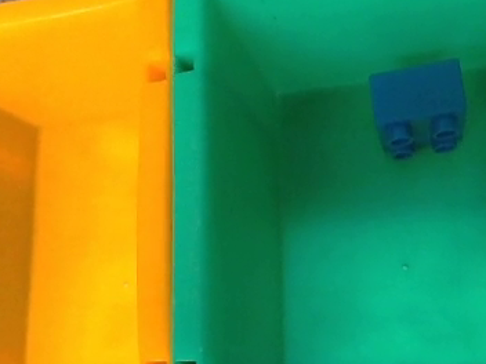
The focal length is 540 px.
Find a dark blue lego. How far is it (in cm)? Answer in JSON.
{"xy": [425, 93], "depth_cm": 18.7}
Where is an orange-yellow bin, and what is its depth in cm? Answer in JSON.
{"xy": [18, 116], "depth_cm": 24.0}
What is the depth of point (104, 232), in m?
0.242
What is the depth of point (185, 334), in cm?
14.4
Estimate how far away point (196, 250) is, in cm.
14.7
